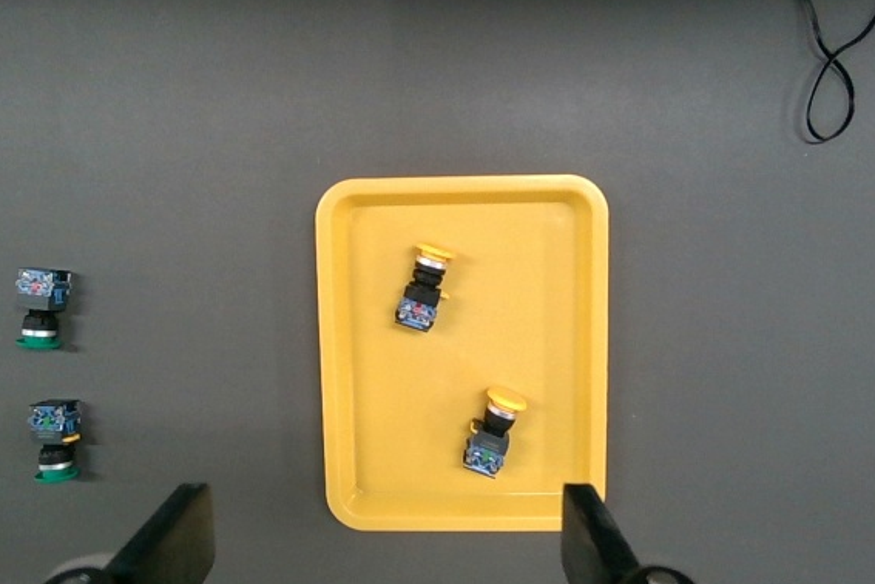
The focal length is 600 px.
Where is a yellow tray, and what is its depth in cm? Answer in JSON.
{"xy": [522, 315], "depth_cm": 57.5}
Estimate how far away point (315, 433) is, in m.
0.602
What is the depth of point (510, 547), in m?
0.601
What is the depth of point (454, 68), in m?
0.558
